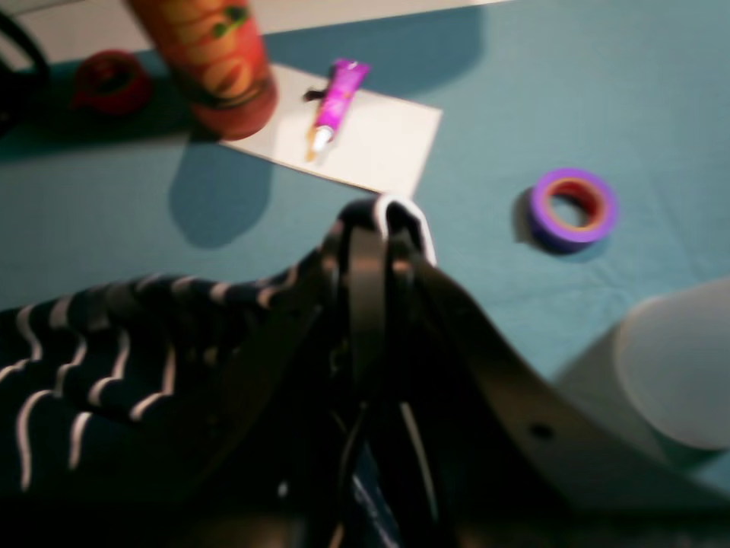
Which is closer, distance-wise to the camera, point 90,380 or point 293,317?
point 293,317

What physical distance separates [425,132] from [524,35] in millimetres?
117

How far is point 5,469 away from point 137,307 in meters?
0.09

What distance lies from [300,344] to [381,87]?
10.39 inches

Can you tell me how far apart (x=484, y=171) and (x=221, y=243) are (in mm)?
173

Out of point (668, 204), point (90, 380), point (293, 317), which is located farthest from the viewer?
point (668, 204)

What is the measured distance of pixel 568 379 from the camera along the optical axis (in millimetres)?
224

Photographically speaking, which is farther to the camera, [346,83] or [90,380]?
[346,83]

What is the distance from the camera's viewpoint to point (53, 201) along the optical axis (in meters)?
0.27

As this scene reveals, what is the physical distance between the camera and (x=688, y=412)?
0.19 m

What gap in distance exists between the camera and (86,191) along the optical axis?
0.27 metres

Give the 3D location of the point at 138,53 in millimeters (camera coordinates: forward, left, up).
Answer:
(313, 168, 163)

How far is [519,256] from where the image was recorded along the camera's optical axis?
24.9 cm

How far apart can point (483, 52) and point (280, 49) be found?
15.0 cm

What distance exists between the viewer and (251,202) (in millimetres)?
268

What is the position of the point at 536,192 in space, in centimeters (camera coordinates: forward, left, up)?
(24.6, -10.3, 4.9)

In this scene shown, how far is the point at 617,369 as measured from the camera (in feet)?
0.73

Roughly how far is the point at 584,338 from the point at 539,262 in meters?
0.05

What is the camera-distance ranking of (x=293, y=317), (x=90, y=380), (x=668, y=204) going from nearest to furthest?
(x=293, y=317) → (x=90, y=380) → (x=668, y=204)

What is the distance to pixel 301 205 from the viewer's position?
266 mm

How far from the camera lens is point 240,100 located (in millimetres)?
255

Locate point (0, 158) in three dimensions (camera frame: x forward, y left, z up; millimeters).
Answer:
(285, 244, 77)
